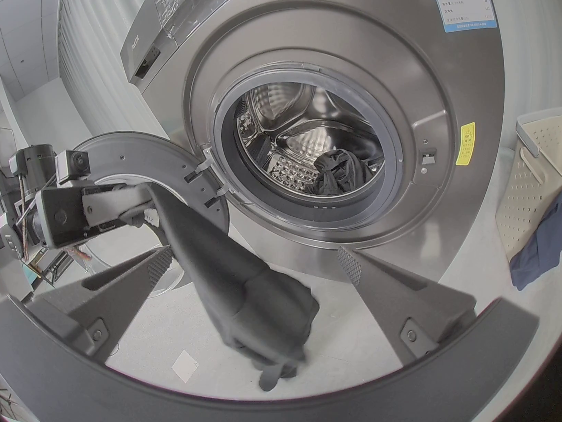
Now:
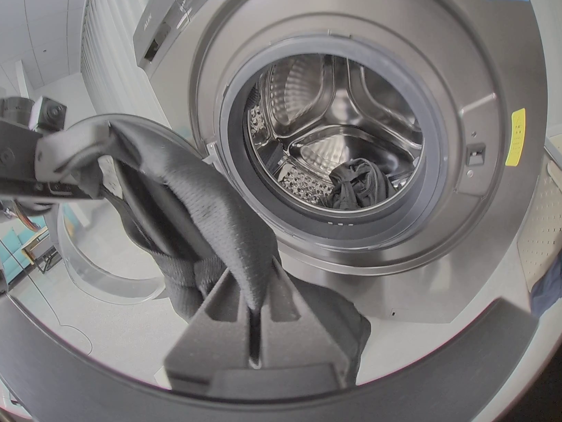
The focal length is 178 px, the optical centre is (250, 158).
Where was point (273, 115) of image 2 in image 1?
[259, 110]
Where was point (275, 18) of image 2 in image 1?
[256, 50]
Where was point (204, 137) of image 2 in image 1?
[200, 144]
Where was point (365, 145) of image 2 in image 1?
[345, 135]
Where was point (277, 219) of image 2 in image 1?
[270, 208]
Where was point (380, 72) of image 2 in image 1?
[344, 98]
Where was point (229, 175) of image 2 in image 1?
[226, 174]
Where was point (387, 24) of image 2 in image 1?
[351, 58]
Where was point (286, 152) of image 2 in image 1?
[273, 144]
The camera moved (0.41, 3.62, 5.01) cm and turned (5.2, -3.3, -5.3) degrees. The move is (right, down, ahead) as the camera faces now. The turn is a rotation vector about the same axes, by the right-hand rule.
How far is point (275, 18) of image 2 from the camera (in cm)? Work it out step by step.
In image 1: (256, 50)
Lens distortion: too large to triangulate
Depth by eye ≈ 16.0 cm
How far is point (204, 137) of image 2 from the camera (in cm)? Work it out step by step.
In image 1: (200, 144)
Lens distortion: small
Without the rotation = (200, 144) rotated by (-5.2, 3.3, 5.3) degrees = (212, 156)
Shift in y = 156 - 137 = 19 px
Pixels from centre = 156 - 158 = -2 px
Depth = (focal length · move down - pixels from centre · move ahead) / shift = (178 · 3.62 - (-2) · 5.01) / 19 = (644.36 - (-10.02)) / 19 = 654.38 / 19 = 34.4 cm
